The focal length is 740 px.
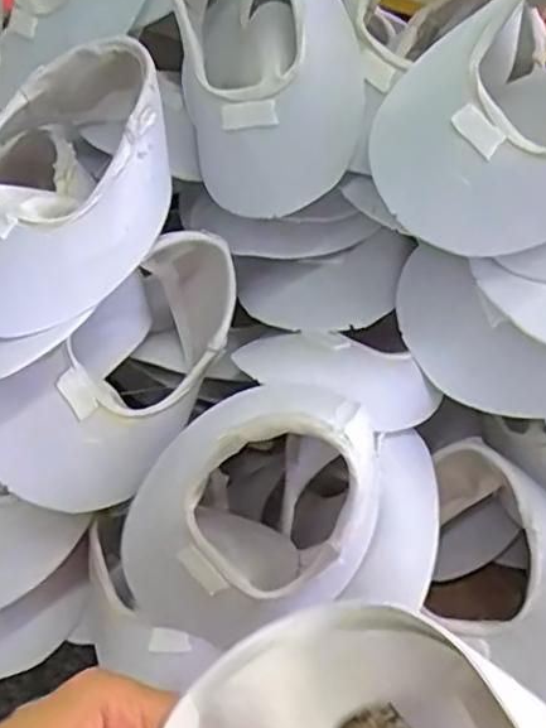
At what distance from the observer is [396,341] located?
39.1 centimetres

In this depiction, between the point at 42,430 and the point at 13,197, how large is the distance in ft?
0.365

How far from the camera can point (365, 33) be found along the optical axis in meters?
0.371

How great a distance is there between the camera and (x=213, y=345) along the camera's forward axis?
1.275 ft

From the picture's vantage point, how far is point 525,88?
35.3 cm

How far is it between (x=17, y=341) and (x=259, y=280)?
0.142m

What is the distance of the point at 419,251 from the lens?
0.400m

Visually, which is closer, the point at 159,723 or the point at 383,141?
the point at 159,723

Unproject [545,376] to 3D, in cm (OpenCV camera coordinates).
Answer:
(13.9, 0.6, 37.4)

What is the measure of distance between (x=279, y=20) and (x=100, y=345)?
0.186 m

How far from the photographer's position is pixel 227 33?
1.363 ft

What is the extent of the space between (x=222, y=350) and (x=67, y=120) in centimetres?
15.1

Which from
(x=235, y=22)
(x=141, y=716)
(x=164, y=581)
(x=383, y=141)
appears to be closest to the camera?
(x=141, y=716)

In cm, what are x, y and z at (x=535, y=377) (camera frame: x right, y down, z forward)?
(13.5, 0.7, 37.6)

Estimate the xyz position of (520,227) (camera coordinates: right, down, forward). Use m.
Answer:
(0.110, -0.061, 0.323)

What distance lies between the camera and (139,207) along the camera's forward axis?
0.357m

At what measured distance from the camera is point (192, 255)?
407 mm

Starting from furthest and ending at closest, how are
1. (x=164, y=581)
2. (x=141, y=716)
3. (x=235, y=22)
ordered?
(x=235, y=22), (x=164, y=581), (x=141, y=716)

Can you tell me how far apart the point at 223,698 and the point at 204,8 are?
1.134ft

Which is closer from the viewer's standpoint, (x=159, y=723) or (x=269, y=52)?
(x=159, y=723)

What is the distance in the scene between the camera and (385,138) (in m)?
0.338

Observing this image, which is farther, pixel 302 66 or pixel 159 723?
pixel 302 66

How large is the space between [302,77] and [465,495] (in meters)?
0.250
